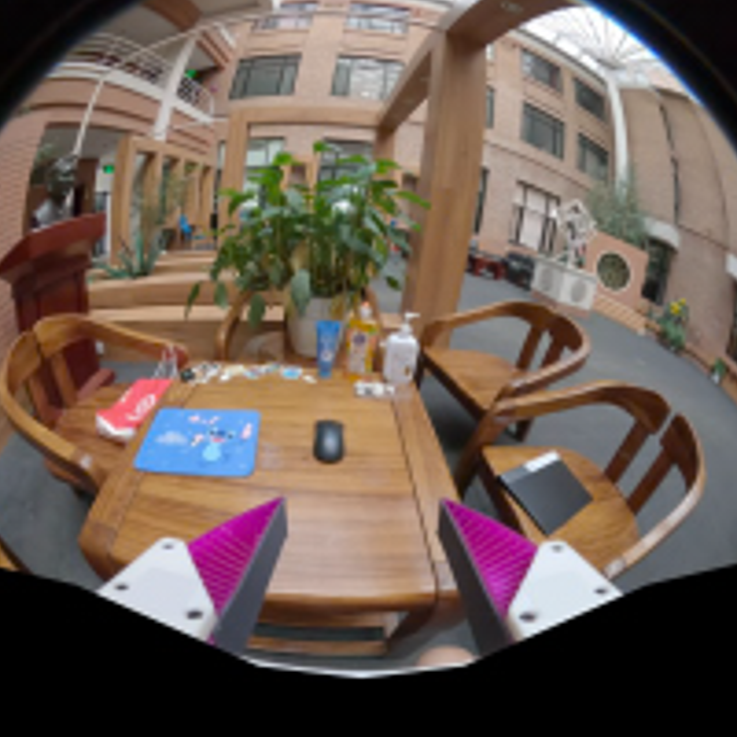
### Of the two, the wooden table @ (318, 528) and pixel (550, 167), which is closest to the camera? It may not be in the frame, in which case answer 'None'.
the wooden table @ (318, 528)

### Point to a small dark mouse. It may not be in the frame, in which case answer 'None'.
(329, 444)

